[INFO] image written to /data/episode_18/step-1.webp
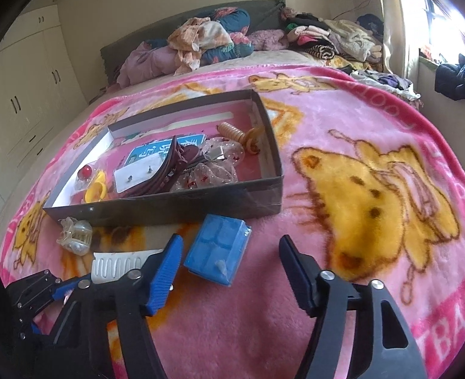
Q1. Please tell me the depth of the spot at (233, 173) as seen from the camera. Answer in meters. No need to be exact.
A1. The spot at (233, 173) lies at roughly 0.15 m from the camera.

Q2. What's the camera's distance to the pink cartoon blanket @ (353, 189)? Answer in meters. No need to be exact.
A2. In camera coordinates, the pink cartoon blanket @ (353, 189) has a depth of 0.14 m.

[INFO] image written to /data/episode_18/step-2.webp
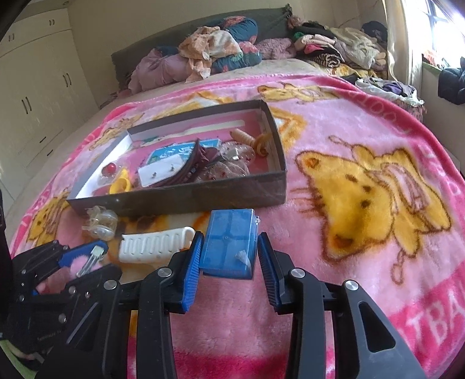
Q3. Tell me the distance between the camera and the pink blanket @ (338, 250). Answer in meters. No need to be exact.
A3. The pink blanket @ (338, 250) is at a depth of 0.13 m.

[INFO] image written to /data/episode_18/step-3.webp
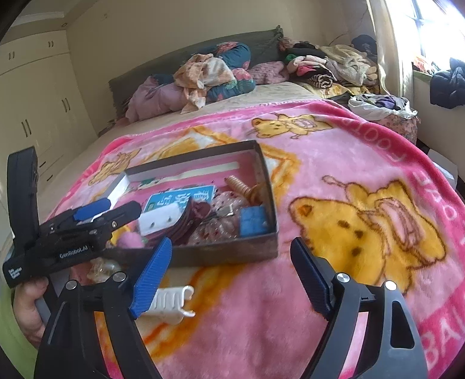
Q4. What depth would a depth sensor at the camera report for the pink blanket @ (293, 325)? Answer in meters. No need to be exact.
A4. In camera coordinates, the pink blanket @ (293, 325) has a depth of 0.12 m.

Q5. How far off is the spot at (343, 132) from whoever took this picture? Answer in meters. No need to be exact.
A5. The range from the camera to the spot at (343, 132) is 0.37 m.

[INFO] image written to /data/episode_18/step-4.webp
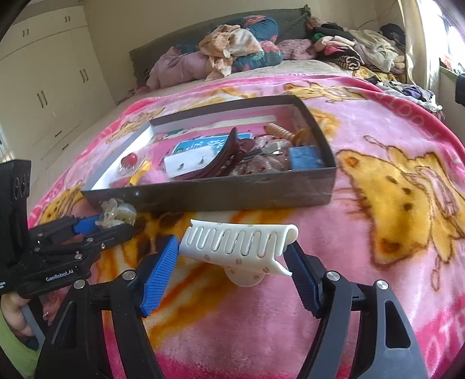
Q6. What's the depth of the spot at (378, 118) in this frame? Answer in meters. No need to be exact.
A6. The distance between the lens and the spot at (378, 118) is 0.25 m.

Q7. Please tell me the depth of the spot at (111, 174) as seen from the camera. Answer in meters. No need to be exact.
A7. Relative to the camera, the spot at (111, 174) sits at a depth of 0.25 m.

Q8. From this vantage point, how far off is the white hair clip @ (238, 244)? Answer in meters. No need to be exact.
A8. In camera coordinates, the white hair clip @ (238, 244) has a depth of 0.10 m.

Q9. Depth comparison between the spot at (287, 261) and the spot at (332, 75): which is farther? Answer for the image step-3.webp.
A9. Of the spot at (287, 261) and the spot at (332, 75), the camera is farther from the spot at (332, 75).

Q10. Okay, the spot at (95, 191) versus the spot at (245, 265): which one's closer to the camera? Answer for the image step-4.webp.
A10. Comparing the spot at (95, 191) and the spot at (245, 265), the smaller distance from the camera belongs to the spot at (245, 265).

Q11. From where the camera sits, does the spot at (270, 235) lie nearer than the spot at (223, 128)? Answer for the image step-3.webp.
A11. Yes

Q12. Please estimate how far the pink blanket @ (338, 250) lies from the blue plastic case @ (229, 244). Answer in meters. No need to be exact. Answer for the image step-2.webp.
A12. The segment joining the pink blanket @ (338, 250) and the blue plastic case @ (229, 244) has a length of 0.09 m.

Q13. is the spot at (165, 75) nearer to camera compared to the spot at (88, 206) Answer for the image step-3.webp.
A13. No

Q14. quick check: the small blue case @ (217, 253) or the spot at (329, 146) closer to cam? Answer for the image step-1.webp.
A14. Comparing the small blue case @ (217, 253) with the spot at (329, 146), the nearer to the camera is the small blue case @ (217, 253).

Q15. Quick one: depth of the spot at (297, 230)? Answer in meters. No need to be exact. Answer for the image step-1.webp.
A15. The range from the camera to the spot at (297, 230) is 0.13 m.

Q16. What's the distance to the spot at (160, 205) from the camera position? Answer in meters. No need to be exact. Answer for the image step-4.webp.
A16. The scene depth at the spot at (160, 205) is 0.17 m.

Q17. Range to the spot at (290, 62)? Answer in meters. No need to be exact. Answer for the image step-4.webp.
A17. The estimated depth of the spot at (290, 62) from the camera is 1.06 m.

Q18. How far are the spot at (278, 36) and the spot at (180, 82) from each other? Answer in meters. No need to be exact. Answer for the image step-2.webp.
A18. A straight line from the spot at (278, 36) to the spot at (180, 82) would be 1.15 m long.

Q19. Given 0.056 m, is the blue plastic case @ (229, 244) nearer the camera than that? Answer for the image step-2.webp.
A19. No

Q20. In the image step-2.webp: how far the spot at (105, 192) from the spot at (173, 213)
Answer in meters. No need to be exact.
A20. The Euclidean distance from the spot at (105, 192) to the spot at (173, 213) measures 0.13 m.

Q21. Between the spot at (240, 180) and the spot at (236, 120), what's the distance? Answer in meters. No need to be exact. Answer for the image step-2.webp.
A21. The actual distance between the spot at (240, 180) and the spot at (236, 120) is close to 0.22 m.

